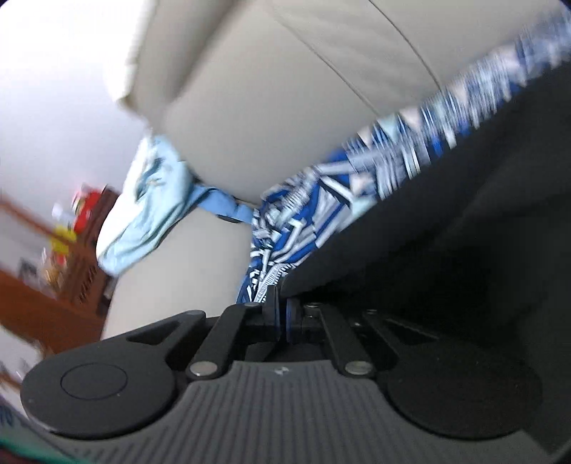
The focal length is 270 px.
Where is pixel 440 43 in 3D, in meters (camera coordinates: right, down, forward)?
(0.138, -0.166, 0.164)

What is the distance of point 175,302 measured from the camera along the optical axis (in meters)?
0.333

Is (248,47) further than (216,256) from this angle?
No

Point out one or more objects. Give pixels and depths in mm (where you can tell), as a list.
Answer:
- black pants [446,214]
- patterned cloth [303,207]: 303 mm

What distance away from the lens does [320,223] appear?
0.882 feet

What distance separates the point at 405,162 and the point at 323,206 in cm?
9.9

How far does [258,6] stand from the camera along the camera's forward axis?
0.195m

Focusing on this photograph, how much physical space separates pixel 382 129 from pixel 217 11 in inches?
9.14

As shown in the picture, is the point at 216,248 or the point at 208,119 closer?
the point at 208,119

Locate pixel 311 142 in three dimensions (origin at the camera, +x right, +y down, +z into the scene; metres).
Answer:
(0.029, -0.096, 0.282)

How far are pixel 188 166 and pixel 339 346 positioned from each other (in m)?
0.375

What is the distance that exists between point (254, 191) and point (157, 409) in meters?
0.336

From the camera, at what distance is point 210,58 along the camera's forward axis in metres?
0.253

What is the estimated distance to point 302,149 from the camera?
0.293 metres

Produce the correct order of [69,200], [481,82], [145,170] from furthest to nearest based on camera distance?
[69,200], [145,170], [481,82]

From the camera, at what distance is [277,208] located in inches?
13.49

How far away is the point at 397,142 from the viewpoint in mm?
234

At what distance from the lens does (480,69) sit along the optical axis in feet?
0.546
